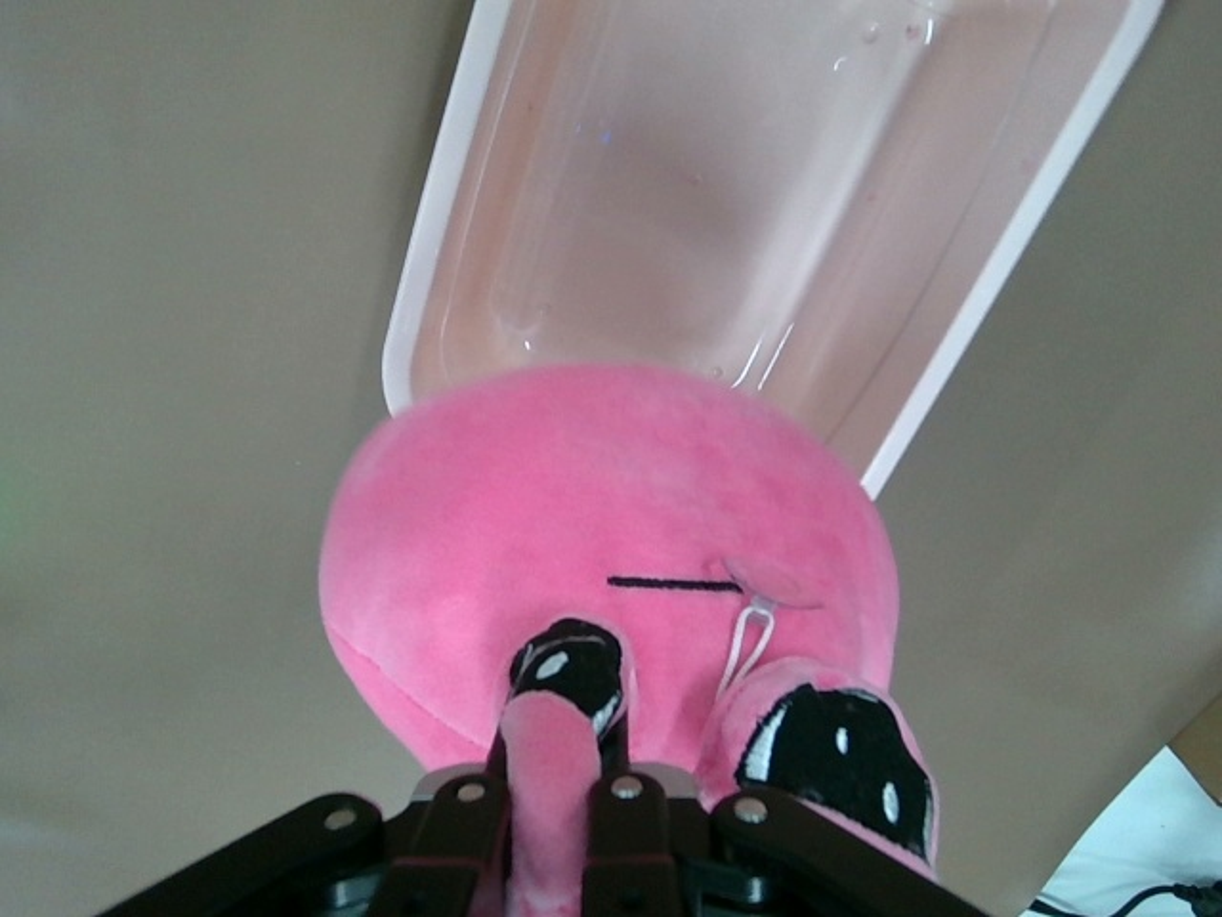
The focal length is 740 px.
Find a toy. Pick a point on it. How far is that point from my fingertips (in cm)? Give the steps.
Where the fingertips would meet: pixel (566, 730), depth ≈ 16.4 cm
Toy: pixel (569, 549), depth ≈ 19.2 cm
Ahead = object depth - fingertip depth = 19.2 - 16.4 = 2.8 cm
Right of the fingertips ≈ -0.1 cm
Down from the fingertips ≈ -3.7 cm
Distance = √(ahead² + right² + down²) = √(2.8² + (-0.1)² + (-3.7)²) = 4.6 cm
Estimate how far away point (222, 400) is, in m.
0.47
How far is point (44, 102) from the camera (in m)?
0.40
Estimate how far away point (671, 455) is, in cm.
21.3
